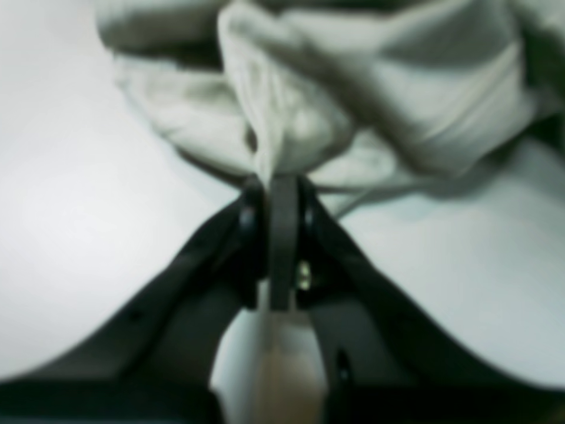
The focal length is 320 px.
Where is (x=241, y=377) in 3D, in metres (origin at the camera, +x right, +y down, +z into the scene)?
(-0.015, 0.061, 0.117)

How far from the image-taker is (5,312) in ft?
0.355

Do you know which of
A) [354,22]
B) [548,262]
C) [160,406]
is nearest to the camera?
[160,406]

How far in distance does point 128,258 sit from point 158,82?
71mm

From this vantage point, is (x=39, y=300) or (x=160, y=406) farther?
(x=39, y=300)

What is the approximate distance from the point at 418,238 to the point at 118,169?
0.419ft

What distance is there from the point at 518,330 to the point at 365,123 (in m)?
0.105

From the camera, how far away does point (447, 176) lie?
131 millimetres

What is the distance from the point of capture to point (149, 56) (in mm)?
132

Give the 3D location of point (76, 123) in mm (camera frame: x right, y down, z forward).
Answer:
(-85, -37, 129)

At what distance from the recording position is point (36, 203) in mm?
119

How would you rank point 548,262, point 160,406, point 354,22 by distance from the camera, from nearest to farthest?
point 160,406 → point 354,22 → point 548,262

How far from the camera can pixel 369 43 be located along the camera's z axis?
0.336 feet

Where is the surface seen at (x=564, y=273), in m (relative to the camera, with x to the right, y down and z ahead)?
(0.124, 0.027, 0.143)

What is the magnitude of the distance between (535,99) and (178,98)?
0.452 feet

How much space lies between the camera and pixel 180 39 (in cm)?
12.7

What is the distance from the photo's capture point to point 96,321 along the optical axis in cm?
11.2

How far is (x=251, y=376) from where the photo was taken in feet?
0.384

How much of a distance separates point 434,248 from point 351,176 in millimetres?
49

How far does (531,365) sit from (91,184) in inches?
7.43

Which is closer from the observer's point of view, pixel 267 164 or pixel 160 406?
pixel 160 406

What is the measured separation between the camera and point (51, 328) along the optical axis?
0.358ft
